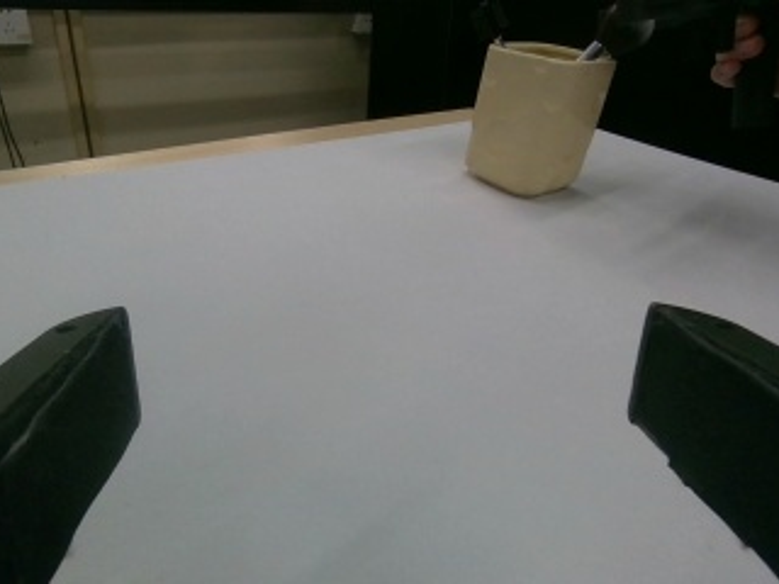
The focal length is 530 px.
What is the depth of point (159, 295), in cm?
28.6
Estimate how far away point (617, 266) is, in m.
0.355
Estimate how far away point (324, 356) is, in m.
0.254
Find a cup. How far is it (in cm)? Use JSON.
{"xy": [544, 88], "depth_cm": 39.4}
